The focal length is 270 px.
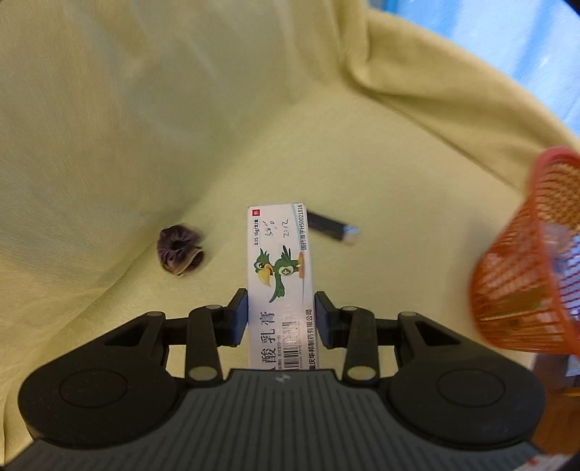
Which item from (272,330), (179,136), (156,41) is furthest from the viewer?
(179,136)

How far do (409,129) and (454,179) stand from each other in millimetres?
117

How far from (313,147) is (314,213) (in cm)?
11.5

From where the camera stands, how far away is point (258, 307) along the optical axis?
141 millimetres

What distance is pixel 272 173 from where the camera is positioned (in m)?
0.35

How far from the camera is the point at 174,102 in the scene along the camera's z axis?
220 mm

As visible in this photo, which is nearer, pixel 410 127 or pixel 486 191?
pixel 486 191

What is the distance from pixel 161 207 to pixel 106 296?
5.23 inches

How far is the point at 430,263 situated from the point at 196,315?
0.29 meters

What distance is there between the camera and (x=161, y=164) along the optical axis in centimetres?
25.1

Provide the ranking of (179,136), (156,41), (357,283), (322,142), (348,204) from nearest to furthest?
(156,41) < (179,136) < (357,283) < (348,204) < (322,142)

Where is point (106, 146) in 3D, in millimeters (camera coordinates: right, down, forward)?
(-147, -72, 183)

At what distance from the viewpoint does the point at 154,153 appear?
0.771ft

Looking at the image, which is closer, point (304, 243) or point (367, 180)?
point (304, 243)

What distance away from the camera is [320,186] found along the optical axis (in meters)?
0.34

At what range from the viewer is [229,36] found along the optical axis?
216 millimetres

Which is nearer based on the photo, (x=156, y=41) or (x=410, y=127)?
(x=156, y=41)

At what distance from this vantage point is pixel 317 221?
304 mm

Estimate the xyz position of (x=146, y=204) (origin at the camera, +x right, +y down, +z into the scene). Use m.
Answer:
(-0.143, -0.030, 0.260)

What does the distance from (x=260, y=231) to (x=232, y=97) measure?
0.20 metres

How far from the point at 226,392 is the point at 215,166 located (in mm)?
310

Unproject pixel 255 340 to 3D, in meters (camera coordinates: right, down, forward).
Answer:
(-0.014, 0.057, 0.134)

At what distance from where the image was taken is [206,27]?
189 millimetres
